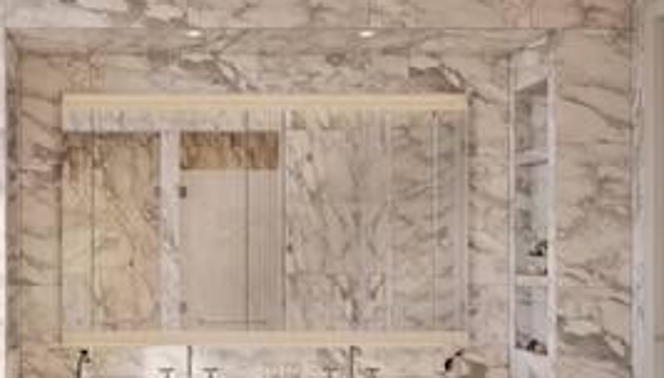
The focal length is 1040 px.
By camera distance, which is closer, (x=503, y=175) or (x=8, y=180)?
(x=8, y=180)

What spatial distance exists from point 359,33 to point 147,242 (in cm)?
126

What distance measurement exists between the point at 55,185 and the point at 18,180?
17cm

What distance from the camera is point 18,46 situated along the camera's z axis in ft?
14.2

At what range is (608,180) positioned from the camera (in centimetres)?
444

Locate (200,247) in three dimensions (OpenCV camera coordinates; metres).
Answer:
(-0.58, 0.26, 4.53)

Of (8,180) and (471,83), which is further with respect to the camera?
(471,83)

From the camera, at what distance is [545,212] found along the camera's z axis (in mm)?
4555

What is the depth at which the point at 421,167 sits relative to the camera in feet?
15.6

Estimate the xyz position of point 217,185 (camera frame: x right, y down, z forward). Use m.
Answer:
(-0.50, -0.02, 4.56)

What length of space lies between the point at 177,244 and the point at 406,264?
101 cm

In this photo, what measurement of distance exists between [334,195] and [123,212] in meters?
0.94

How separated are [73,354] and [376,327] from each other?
135 cm

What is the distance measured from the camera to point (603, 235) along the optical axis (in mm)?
4431

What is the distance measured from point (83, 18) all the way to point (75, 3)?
0.07 meters

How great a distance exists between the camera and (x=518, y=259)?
4766mm

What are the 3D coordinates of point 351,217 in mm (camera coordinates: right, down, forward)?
(80, 128, 4673)

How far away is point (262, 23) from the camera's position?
4203 millimetres

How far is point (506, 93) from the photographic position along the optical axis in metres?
4.88

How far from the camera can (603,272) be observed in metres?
4.41
